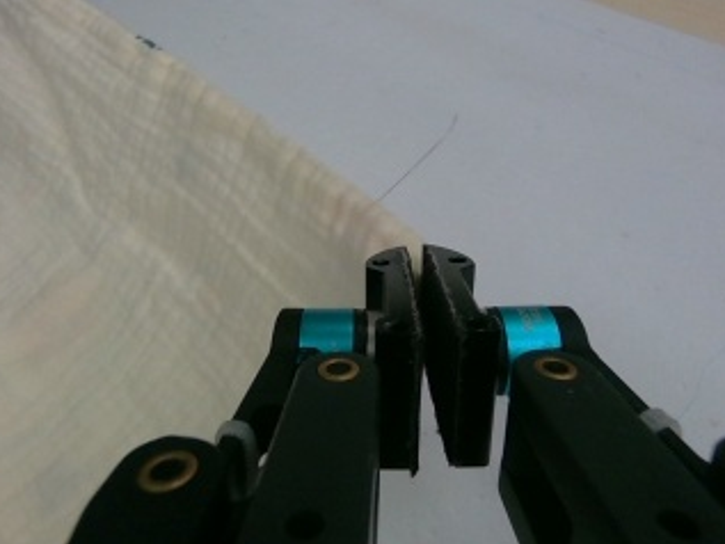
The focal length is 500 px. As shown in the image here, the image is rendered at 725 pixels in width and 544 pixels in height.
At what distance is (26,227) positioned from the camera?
0.737 feet

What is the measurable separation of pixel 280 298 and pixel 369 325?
96 millimetres

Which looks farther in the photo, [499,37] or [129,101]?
[499,37]

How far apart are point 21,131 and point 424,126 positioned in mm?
196

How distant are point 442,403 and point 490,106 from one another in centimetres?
18.0

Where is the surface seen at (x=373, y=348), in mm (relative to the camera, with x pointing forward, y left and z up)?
(82, -2, -13)

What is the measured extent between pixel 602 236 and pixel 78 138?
0.227m

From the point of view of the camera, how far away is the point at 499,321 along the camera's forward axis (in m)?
0.081

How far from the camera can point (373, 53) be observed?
0.260 meters

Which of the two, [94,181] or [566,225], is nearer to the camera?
[566,225]

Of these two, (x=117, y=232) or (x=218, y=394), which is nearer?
(x=218, y=394)

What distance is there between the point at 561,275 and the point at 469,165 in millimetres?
62

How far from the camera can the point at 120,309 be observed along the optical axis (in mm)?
194

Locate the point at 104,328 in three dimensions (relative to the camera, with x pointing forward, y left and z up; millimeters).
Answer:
(191, 100, -22)

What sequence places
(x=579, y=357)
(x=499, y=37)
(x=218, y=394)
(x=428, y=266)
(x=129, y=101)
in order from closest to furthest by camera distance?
(x=579, y=357) → (x=428, y=266) → (x=218, y=394) → (x=129, y=101) → (x=499, y=37)

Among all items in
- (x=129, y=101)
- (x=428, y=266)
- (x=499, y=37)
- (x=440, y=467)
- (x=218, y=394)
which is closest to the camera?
(x=428, y=266)

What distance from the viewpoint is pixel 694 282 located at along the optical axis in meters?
0.172

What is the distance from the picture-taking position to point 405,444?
80 millimetres

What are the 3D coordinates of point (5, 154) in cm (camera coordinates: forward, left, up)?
(24.5, 17.7, 5.9)

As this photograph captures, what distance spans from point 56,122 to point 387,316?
0.732 ft

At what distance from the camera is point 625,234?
185mm

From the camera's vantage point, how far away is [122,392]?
0.176 meters

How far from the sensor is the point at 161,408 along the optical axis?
171 mm
